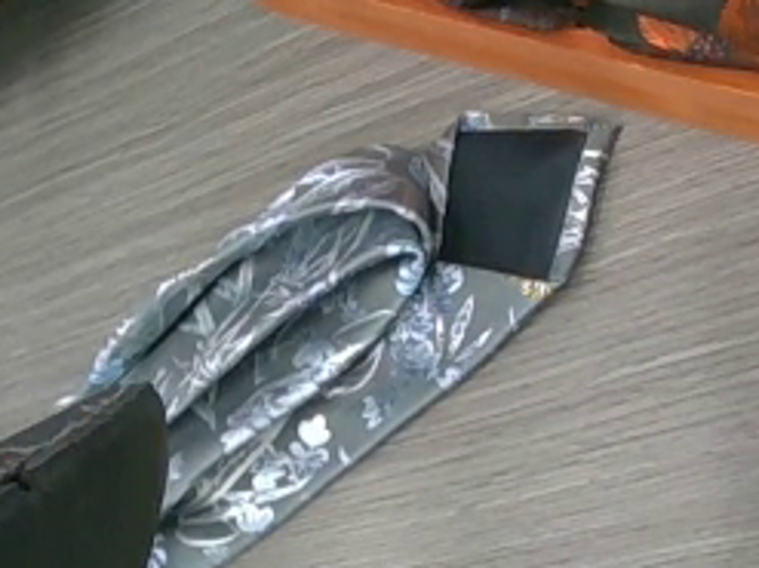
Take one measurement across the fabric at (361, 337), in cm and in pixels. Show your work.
Actual size ~ 8.0 cm
Edge pixels: (265, 216), (419, 410)
Size in pixels = sqrt((419 - 265)**2 + (410 - 216)**2) = 248 px
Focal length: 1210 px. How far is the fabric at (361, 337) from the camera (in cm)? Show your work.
Depth = focal length * actual size / size in pixels = 1210 * 8.0 / 248 = 39.0 cm
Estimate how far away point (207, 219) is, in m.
0.45
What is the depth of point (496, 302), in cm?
36.9
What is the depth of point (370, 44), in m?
0.43
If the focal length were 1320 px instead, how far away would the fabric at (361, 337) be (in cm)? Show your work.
Depth = focal length * actual size / size in pixels = 1320 * 8.0 / 248 = 42.6 cm
